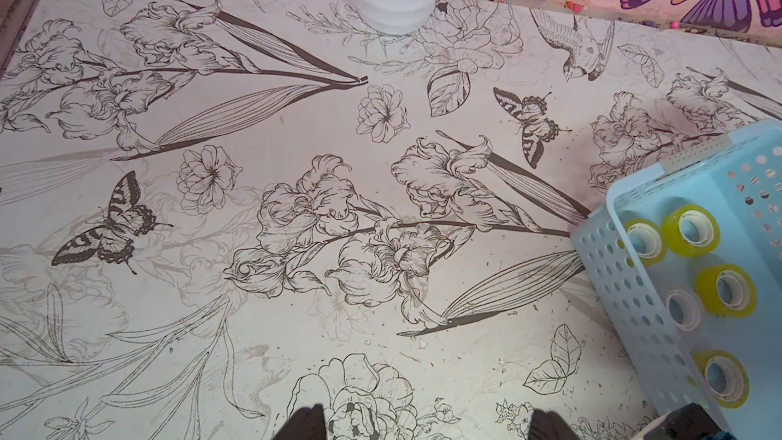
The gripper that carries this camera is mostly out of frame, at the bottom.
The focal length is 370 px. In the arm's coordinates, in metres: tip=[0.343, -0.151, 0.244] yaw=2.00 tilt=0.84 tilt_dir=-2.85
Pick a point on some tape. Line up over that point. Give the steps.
Tape: pixel (691, 229)
Spot straight below the gripper: (388, 387)
Error right in the image ≈ 0.312 m
Error up in the image ≈ 0.140 m
Image right, in the arm's axes = (cos(yaw), sin(yaw)) = (cos(2.00), sin(2.00)) = (-0.416, 0.909)
Image up, in the arm's axes = (-sin(yaw), cos(yaw)) = (-0.909, -0.416)
Move = error right × image right + error up × image up = 0.312 × (-0.416, 0.909) + 0.140 × (-0.909, -0.416) = (-0.257, 0.225) m
New position = tip + move = (0.343, -0.151) + (-0.257, 0.225) = (0.086, 0.074) m
Distance to move = √((-0.257)² + 0.225²) = 0.342 m
Lined up already (within 0.02 m)? 0.342 ≥ 0.02, so no
